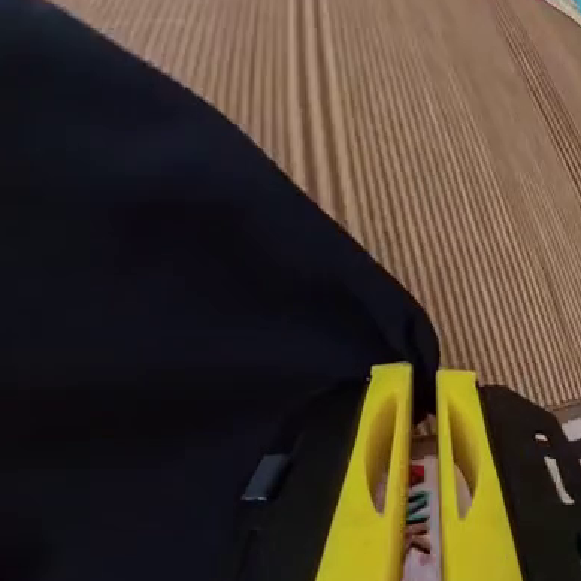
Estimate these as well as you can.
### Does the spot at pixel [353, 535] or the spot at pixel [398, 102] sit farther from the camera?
spot at pixel [398, 102]

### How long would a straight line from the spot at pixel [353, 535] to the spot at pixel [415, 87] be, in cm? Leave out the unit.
43.6

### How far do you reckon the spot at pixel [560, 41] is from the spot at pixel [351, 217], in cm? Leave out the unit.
78.9

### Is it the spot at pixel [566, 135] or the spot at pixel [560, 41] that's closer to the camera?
spot at pixel [566, 135]

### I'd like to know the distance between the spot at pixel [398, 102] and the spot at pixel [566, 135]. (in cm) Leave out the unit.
30.3

